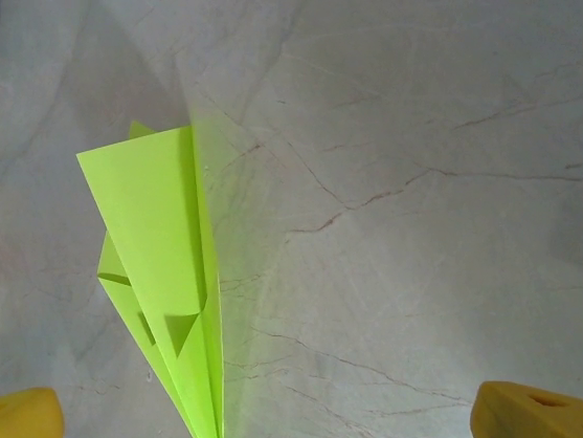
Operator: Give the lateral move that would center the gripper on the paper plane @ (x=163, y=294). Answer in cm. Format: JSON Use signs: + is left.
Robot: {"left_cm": 4.8}
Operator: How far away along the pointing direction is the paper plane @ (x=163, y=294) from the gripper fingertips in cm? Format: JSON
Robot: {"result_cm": 10.3}
